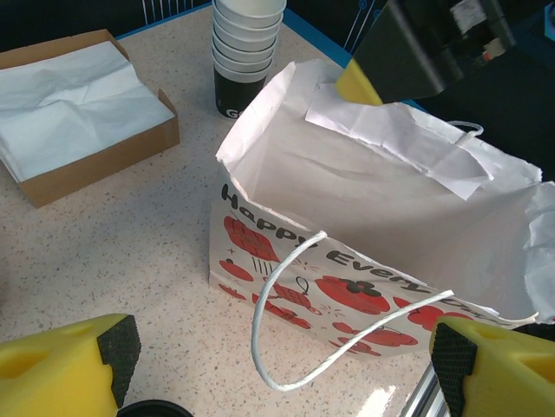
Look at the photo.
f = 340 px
* **depth at pixel (54, 169):** 38.9 centimeters.
* **farther one between pixel (536, 198) and pixel (204, 33):** Pixel (204, 33).
* **depth reading for pixel (464, 15):** 16.9 centimeters.
* **pixel (204, 33) → pixel (465, 154) length:** 57.0 centimeters.
* **further back: pixel (314, 400) or pixel (465, 154):** Pixel (314, 400).
* **depth at pixel (12, 130):** 40.1 centimeters.
